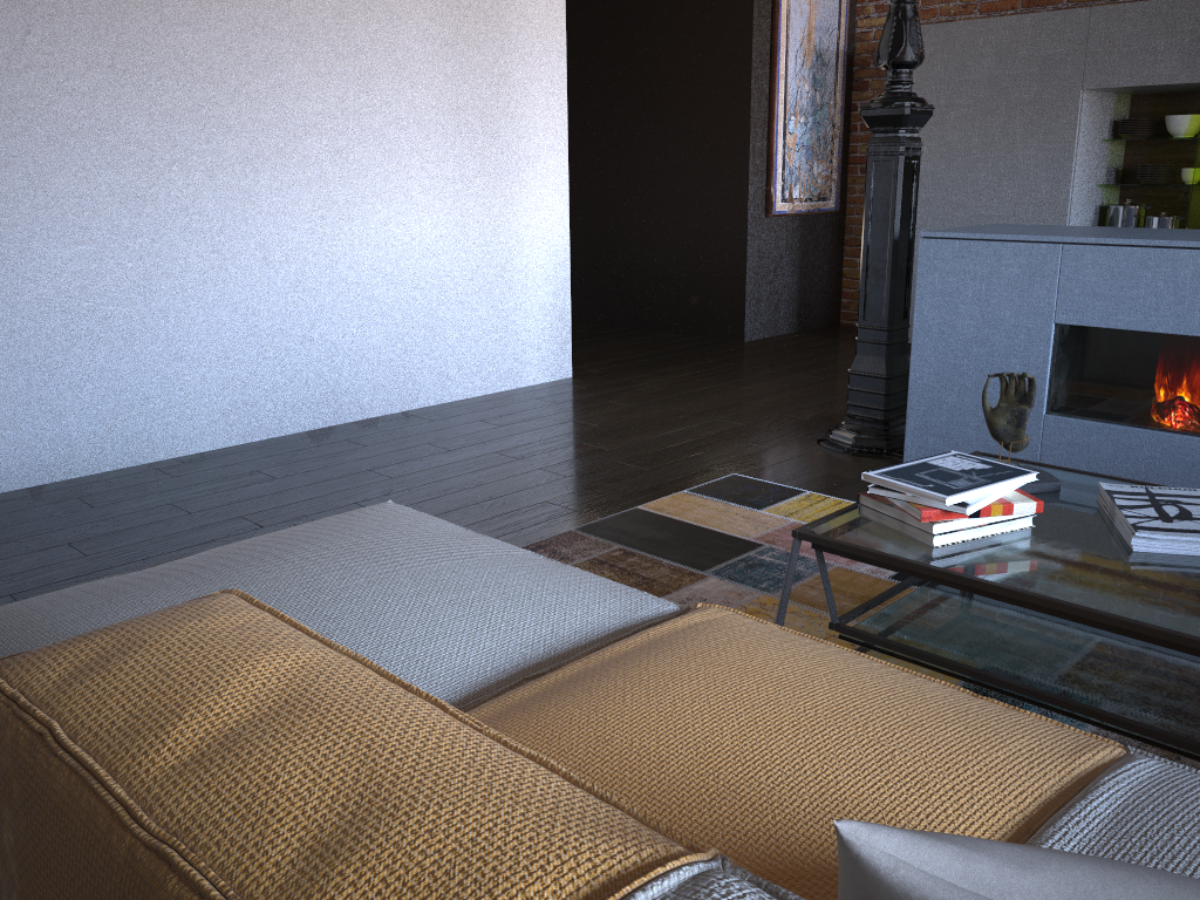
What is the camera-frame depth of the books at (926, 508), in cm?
195.5
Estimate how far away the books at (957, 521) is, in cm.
196.7
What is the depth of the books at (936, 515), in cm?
194.1
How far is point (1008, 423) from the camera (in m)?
2.243
